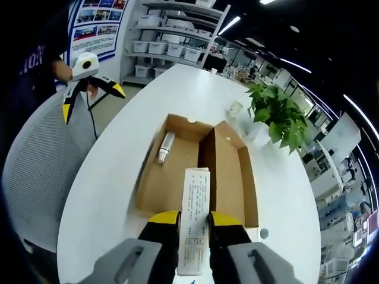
What depth would a depth sensor at the camera report for the spot at (153, 121)? Give it in cm. No need to be exact. Return JSON. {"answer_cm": 47}
Quick one: depth of the small tube at (165, 148)? Give it in cm. No need to be exact. Return JSON. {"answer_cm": 36}
Estimate the distance between the camera and the spot at (274, 165). Give it in cm. No need to be exact. Return JSON. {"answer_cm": 51}
Which is the far one, the spot at (158, 113) or the spot at (128, 123)? Return JSON. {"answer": "spot at (158, 113)"}
How far away does the spot at (129, 68) sit from the point where this was shot? Give it in cm. No need to be exact. Return JSON. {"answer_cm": 208}
